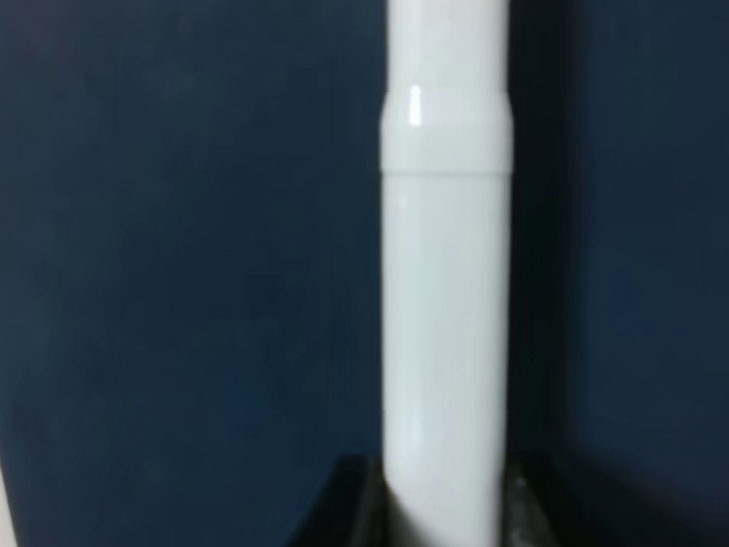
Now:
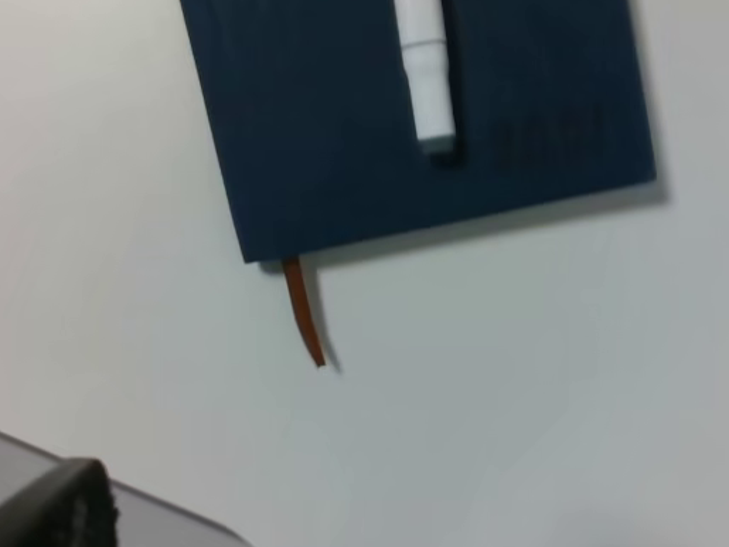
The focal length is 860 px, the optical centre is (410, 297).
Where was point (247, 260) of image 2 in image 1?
out of view
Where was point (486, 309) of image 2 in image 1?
out of view
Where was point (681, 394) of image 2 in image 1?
out of view
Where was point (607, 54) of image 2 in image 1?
out of view
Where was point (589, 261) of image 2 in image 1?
out of view
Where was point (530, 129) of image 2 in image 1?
out of view
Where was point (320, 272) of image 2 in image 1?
out of view
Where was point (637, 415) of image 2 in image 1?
out of view
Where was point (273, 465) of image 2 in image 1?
out of view
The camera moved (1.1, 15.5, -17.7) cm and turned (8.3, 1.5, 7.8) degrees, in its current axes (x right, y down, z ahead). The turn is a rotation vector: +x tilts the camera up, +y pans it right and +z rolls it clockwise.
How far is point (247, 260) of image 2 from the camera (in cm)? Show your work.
Same point in image 1: out of view, so can't triangulate
Estimated depth ≈ 33.3 cm
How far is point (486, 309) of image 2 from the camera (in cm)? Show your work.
Same point in image 1: out of view, so can't triangulate
Estimated depth ≈ 34.7 cm
